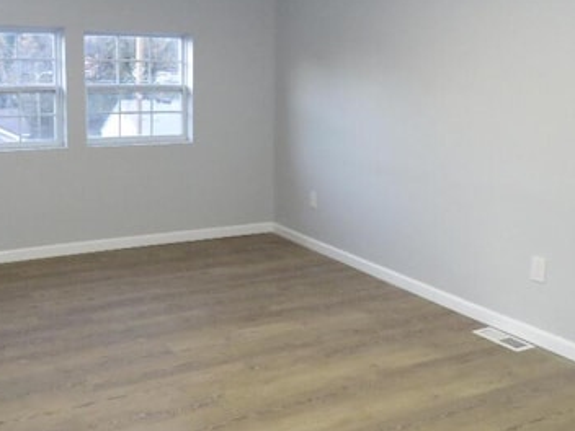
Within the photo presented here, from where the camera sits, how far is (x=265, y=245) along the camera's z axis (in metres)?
5.36

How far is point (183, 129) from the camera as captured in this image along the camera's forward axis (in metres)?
5.30

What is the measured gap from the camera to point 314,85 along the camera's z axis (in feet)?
16.6

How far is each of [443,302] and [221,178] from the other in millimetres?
2109

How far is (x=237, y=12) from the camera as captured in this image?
17.0 ft

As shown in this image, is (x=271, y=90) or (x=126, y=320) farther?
(x=271, y=90)

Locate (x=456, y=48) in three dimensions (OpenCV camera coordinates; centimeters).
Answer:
(96, -96, 385)

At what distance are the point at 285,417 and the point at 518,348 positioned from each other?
1.41m

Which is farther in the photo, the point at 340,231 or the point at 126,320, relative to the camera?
the point at 340,231

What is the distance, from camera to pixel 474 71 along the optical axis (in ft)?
12.4

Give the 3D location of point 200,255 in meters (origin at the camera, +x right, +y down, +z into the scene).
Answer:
(-0.67, 0.30, 5.03)

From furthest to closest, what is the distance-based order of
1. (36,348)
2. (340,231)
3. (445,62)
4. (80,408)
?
(340,231) > (445,62) > (36,348) > (80,408)

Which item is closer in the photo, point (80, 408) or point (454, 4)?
point (80, 408)

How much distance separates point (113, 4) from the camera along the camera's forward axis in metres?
4.63

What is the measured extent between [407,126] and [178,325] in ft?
6.16

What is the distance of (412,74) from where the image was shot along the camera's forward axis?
4171mm

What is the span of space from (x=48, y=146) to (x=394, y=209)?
2490 millimetres

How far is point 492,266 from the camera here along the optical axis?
3.85m

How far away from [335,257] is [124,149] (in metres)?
1.78

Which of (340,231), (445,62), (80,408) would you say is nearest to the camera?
(80,408)

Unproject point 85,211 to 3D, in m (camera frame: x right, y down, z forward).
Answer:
(-1.52, -0.03, 4.88)

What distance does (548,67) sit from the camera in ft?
11.1

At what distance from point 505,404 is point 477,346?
0.59 meters
